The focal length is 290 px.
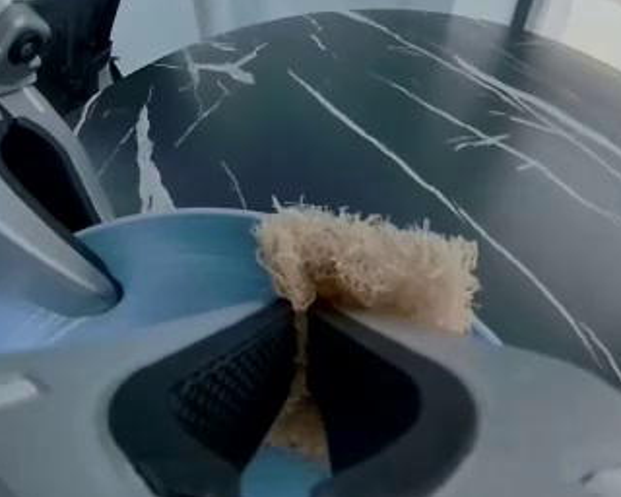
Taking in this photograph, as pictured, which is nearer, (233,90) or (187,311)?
(187,311)

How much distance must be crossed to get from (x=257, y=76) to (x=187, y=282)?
0.20m

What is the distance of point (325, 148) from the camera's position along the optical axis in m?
0.19

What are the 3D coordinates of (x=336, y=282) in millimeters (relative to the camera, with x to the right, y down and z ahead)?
(10, 13, 113)

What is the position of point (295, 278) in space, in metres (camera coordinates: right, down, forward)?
(-0.005, 0.011, 0.112)

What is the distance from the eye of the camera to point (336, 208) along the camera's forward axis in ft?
0.54

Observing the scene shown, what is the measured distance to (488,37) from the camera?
0.913 ft

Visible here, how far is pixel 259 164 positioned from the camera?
0.18 metres

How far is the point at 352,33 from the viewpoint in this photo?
0.923 ft

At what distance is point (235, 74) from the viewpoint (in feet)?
0.78

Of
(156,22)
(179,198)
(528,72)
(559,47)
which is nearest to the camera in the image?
(179,198)

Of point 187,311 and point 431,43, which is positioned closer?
point 187,311

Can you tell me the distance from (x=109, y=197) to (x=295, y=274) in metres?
0.14

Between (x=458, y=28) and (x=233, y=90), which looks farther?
(x=458, y=28)

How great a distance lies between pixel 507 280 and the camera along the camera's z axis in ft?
0.45

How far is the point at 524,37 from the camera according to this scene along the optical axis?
0.924 feet

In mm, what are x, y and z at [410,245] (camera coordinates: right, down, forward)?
(37, 0, 108)

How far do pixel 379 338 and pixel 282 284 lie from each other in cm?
4.1

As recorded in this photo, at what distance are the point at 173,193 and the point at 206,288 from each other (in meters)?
0.07

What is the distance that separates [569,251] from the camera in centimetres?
14.2

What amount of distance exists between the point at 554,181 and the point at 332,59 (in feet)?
0.74

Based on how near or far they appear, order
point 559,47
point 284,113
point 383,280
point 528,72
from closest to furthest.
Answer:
1. point 383,280
2. point 284,113
3. point 528,72
4. point 559,47

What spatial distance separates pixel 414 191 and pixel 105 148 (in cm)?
22.9
